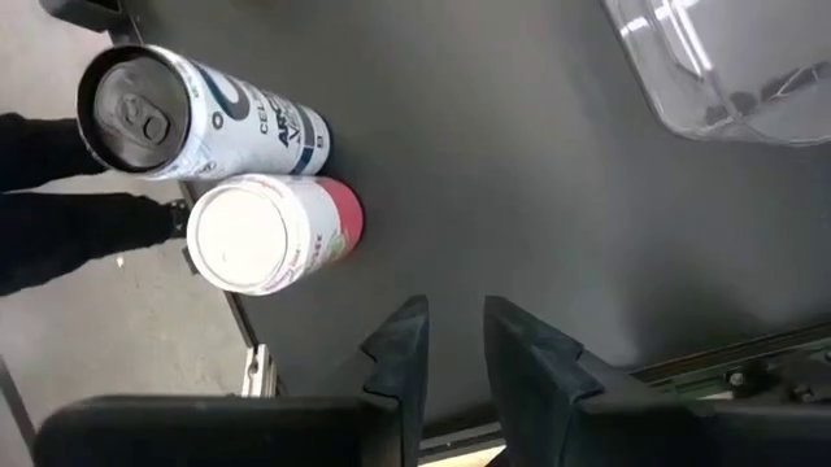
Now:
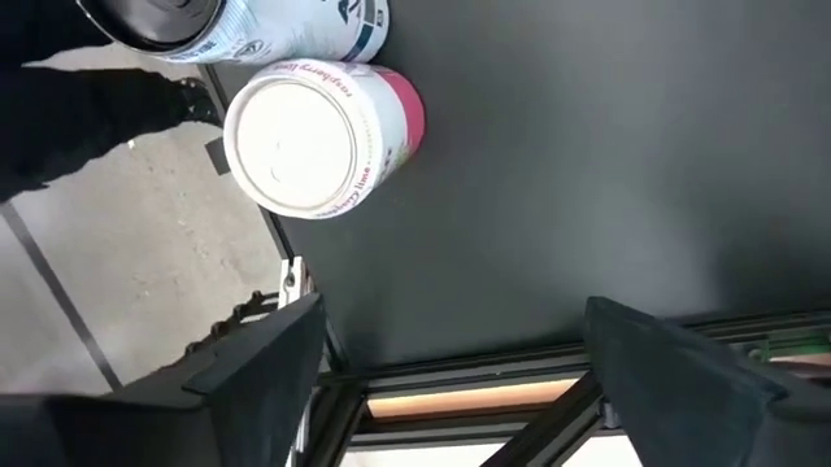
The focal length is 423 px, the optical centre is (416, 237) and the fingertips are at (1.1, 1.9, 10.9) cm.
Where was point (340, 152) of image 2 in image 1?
[276, 240]
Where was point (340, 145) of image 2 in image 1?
[276, 235]
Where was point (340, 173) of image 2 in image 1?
[277, 255]
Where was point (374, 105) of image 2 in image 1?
[302, 203]
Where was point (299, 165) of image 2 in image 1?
[244, 251]
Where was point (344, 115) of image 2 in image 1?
[279, 212]
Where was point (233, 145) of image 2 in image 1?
[194, 239]
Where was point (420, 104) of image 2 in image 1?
[357, 204]
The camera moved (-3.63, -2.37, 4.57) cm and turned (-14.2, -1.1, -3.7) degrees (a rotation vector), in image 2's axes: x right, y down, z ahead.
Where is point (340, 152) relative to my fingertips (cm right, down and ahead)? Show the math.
Same point in image 1: (276, 240)
Lens distortion: small
Without the rotation = (276, 240) rotated by (14.2, 1.1, 3.7) degrees = (284, 124)
Parallax in x = 284 - 340 = -56 px
Pixels from centre = 284 - 416 = -132 px
Depth = (focal length · move right - pixels from centre · move ahead) / parallax = (423 · (-3.63) - (-132) · 4.57) / (-56) = (-1535.49 - (-603.24)) / (-56) = -932.25 / (-56) = 16.6 cm
Right of the camera = (x - centre x) · depth / focal length = (340 - 416) · 16.6 / 423 = -3.0 cm
Down from the camera = (y - centre y) · depth / focal length = (152 - 237) · 16.6 / 423 = -3.3 cm
Offset = (right, down, depth) - fingertips = (-3.0, -3.3, 16.6) - (1.1, 1.9, 10.9) = (-4.1, -5.2, 5.7) cm
Between the fingers? no
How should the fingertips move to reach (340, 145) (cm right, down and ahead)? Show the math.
Same point in image 1: (276, 235)
Lens distortion: small
Without the rotation = (276, 235) rotated by (14.2, 1.1, 3.7) degrees = (284, 119)
Parallax in x = 284 - 340 = -56 px
Pixels from centre = 284 - 416 = -132 px
Depth = (focal length · move right - pixels from centre · move ahead) / parallax = (423 · (-3.63) - (-132) · 4.57) / (-56) = (-1535.49 - (-603.24)) / (-56) = -932.25 / (-56) = 16.6 cm
Right of the camera = (x - centre x) · depth / focal length = (340 - 416) · 16.6 / 423 = -3.0 cm
Down from the camera = (y - centre y) · depth / focal length = (145 - 237) · 16.6 / 423 = -3.6 cm
Offset = (right, down, depth) - fingertips = (-3.0, -3.6, 16.6) - (1.1, 1.9, 10.9) = (-4.1, -5.5, 5.7) cm
Between the fingers? no
